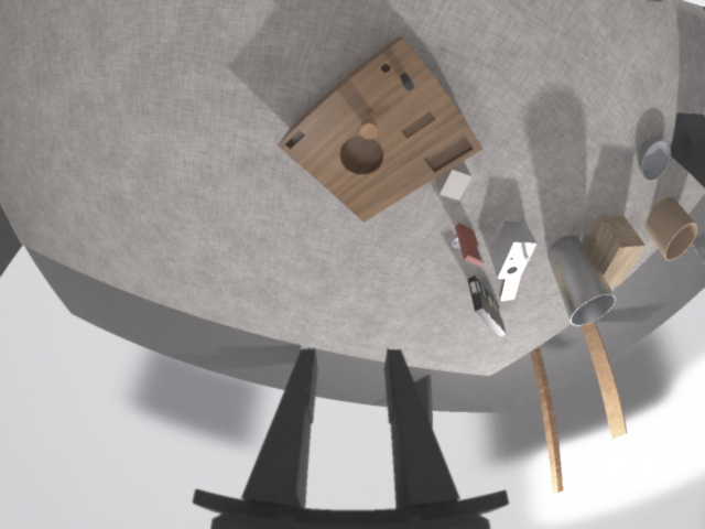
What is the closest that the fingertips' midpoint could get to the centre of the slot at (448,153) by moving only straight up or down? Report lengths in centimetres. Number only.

9

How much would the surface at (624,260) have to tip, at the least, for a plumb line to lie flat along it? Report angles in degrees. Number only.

90

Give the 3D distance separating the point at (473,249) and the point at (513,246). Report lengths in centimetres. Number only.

7

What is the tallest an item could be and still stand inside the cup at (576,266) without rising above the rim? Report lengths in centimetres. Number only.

14

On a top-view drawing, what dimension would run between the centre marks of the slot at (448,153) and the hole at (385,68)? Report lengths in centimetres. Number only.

12

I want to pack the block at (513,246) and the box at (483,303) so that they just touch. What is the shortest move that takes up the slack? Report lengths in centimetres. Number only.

5

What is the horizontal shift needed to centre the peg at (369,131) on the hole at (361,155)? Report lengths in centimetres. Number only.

4

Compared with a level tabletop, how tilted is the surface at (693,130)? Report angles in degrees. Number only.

57

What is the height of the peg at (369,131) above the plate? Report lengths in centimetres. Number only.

4

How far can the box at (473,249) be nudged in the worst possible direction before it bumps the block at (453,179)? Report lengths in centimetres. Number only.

7

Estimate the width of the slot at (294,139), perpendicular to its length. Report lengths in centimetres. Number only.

1

